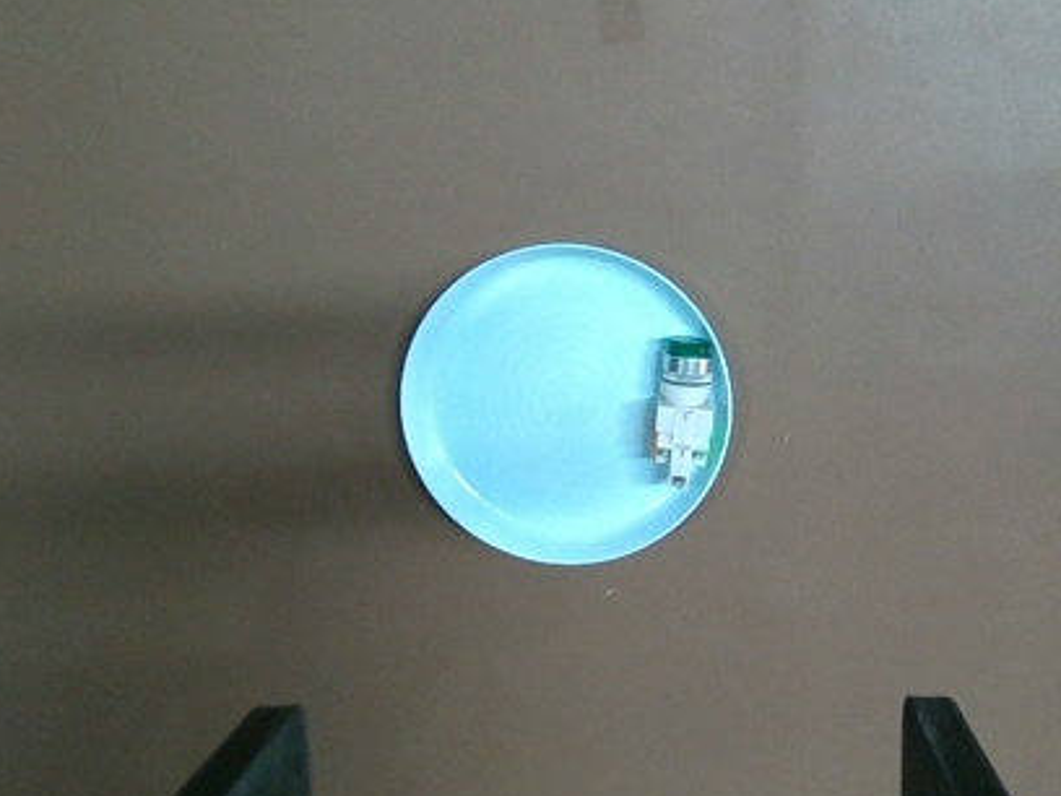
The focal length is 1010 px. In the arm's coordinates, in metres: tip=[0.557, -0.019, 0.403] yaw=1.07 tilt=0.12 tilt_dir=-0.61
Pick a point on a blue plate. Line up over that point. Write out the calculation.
Blue plate: at (529, 378)
Where the gripper would land: (664, 304)
Offset right in the image ≈ -0.077 m
Offset up in the image ≈ -0.042 m
Image right, in the arm's axes = (cos(yaw), sin(yaw)) = (cos(1.07), sin(1.07)) = (0.480, 0.877)
Image up, in the arm's axes = (-sin(yaw), cos(yaw)) = (-0.877, 0.480)
Move = offset right × image right + offset up × image up = -0.077 × (0.480, 0.877) + (-0.042) × (-0.877, 0.480) = (0.000, -0.088) m
New position = tip + move = (0.557, -0.019) + (0.000, -0.088) = (0.557, -0.107) m
Distance to move = √(0.000² + (-0.088)²) = 0.088 m
Lined up already (within 0.02 m)? 0.088 ≥ 0.02, so no
